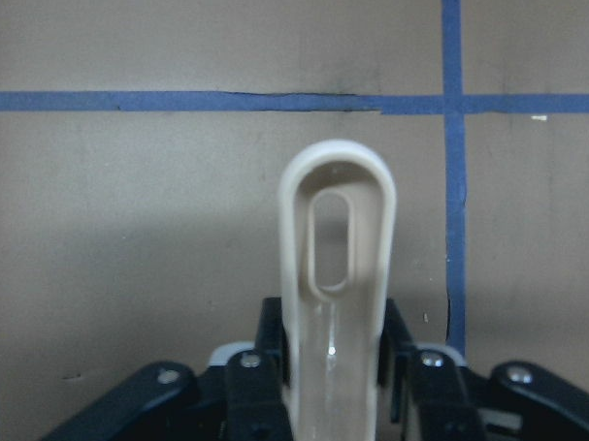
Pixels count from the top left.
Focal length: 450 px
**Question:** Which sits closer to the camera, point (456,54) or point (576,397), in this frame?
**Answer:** point (576,397)

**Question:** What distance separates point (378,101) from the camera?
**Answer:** 9.3 in

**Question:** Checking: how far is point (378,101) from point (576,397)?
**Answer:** 6.9 in

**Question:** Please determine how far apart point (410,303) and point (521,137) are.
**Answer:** 4.1 in

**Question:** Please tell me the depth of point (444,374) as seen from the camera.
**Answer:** 4.0 in

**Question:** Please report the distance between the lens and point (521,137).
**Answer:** 9.3 in

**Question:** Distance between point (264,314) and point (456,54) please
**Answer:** 7.0 in

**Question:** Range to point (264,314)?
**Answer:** 5.5 in

